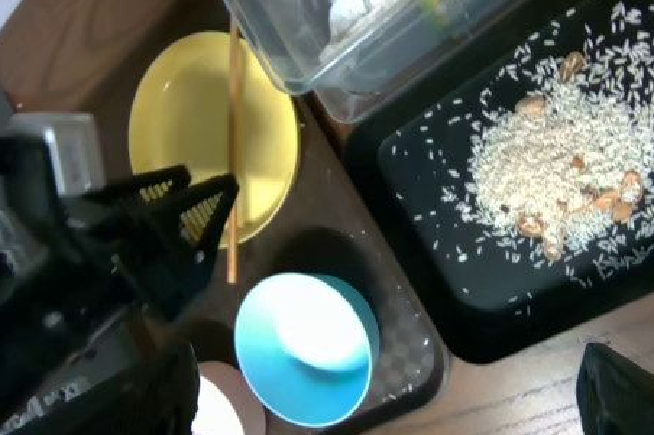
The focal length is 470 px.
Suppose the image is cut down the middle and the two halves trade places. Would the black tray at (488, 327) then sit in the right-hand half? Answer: no
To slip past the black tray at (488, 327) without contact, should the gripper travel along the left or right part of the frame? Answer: left
